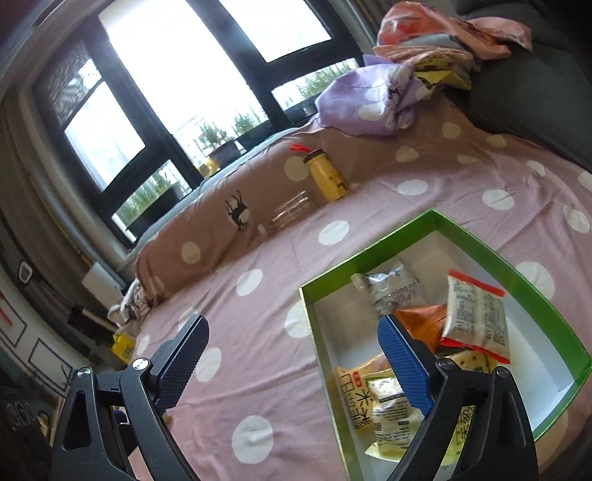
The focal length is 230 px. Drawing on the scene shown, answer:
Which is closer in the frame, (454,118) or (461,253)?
(461,253)

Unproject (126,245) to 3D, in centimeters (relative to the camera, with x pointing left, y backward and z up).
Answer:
(111.3, -121.7, 4.8)

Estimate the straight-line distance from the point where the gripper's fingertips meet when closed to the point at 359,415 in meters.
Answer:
0.136

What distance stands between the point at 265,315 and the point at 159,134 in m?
1.181

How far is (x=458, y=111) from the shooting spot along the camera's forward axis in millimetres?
472

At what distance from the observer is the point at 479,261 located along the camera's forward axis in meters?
0.188

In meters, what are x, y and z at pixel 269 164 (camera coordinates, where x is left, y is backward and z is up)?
(0.067, -0.596, 0.244)

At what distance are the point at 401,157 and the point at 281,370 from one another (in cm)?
59.0

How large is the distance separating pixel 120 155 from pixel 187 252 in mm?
984

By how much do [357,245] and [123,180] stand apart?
1.377 meters

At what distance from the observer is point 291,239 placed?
20.56 inches

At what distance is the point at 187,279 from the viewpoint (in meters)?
0.673

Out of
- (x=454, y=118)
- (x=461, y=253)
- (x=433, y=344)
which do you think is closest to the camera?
(x=433, y=344)

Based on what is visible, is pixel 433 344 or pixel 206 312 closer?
pixel 433 344

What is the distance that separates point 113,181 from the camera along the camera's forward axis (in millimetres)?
1019

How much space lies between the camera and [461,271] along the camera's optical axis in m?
0.238

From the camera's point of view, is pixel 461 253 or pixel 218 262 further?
pixel 218 262

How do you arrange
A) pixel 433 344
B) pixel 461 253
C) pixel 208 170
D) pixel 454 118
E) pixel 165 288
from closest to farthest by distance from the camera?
pixel 433 344, pixel 461 253, pixel 454 118, pixel 165 288, pixel 208 170

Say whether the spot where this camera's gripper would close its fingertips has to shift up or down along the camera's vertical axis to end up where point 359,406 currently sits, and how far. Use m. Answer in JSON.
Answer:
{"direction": "down", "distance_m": 0.106}

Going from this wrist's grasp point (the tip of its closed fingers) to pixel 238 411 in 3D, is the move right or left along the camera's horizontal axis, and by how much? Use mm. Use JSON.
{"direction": "left", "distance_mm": 80}

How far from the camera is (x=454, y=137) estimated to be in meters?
0.485

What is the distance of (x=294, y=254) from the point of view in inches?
18.57

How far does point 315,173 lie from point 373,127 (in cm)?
19.5

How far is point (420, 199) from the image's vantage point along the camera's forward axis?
1.259 feet

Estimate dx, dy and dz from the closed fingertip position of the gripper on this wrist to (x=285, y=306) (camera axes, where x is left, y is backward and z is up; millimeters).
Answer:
(15, -245, -52)

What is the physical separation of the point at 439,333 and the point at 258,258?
435 mm

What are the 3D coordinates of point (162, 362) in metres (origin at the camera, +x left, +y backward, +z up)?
(0.051, -0.070, -0.042)
